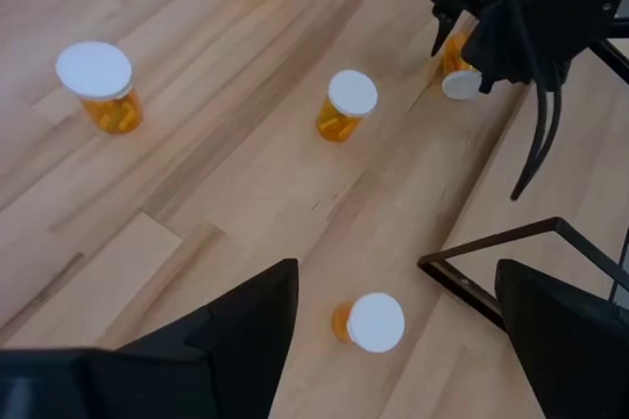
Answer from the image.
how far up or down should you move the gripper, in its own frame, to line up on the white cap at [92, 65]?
up: 2.5 inches
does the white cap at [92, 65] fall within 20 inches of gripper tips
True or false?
true
